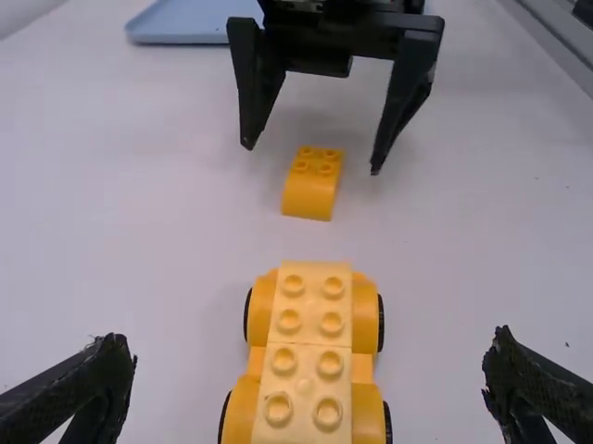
The lateral and vertical move bringing the gripper in line with the orange-yellow block is 0.7 cm to the right and 0.4 cm up.
Compared with the fingertips, the studded yellow car sits off to the side by 0.3 cm to the right.
